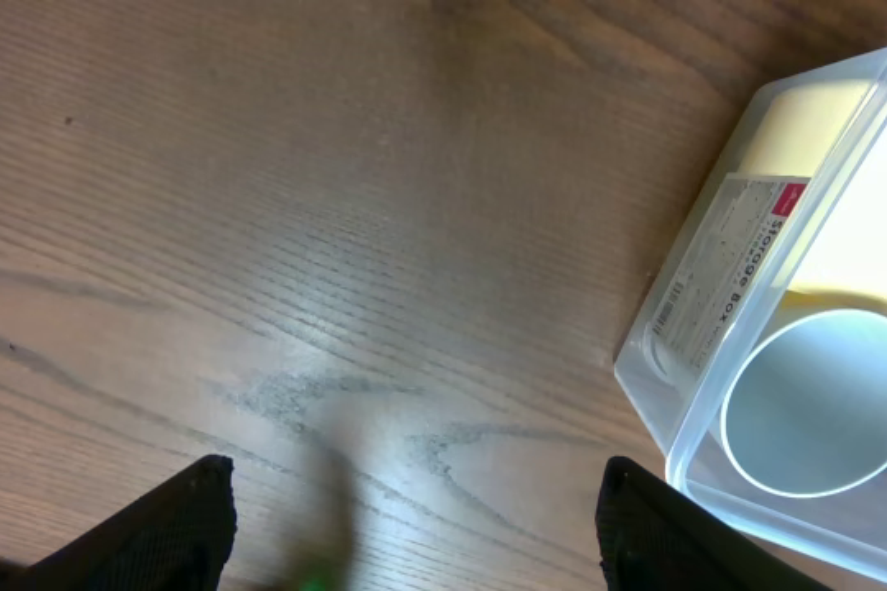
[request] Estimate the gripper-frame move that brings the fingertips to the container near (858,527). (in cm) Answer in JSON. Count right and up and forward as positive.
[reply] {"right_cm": 20, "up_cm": -12, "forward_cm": 9}
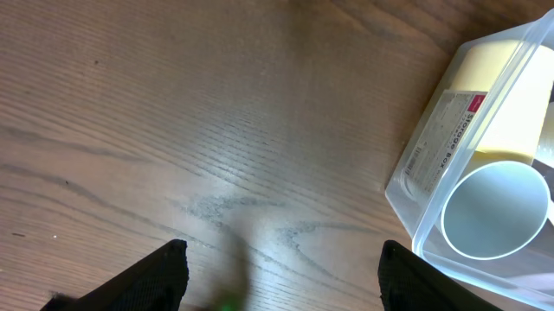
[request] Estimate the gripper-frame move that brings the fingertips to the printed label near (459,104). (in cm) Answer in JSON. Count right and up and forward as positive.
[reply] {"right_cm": 14, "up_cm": 1, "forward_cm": 14}
